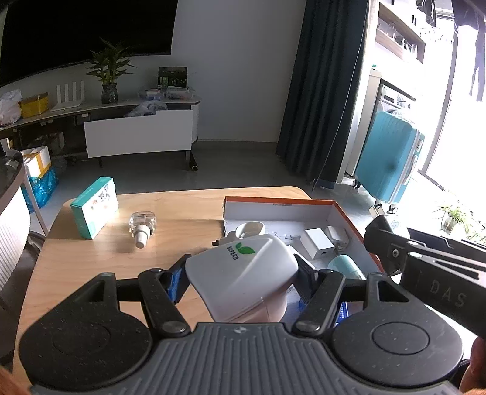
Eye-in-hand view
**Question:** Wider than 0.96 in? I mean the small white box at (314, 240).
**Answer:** yes

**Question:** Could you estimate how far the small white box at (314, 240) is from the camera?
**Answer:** The small white box at (314, 240) appears at a camera distance of 14.3 in.

